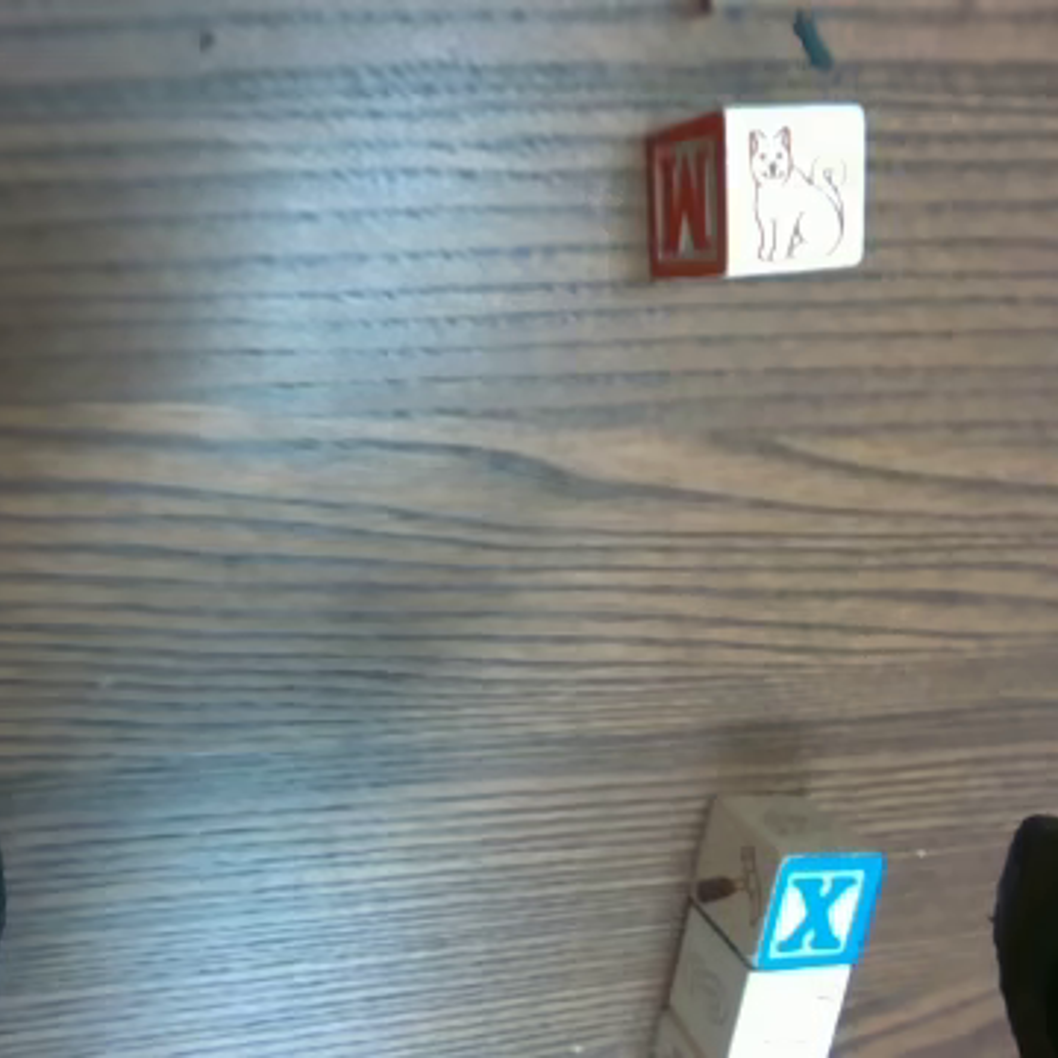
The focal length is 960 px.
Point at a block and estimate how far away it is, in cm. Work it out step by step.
Pixel: (759, 166)
Edges: (649, 195), (864, 187)
Apparent span = √((864 - 649)² + (195 - 187)²) = 215 px
True span ≈ 4.1 cm
Distance from the camera = focal length × true span / apparent span = 960 × 4.1 / 215 = 18.3 cm
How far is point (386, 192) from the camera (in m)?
0.18
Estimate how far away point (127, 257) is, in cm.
17.2
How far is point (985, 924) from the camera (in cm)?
28.6
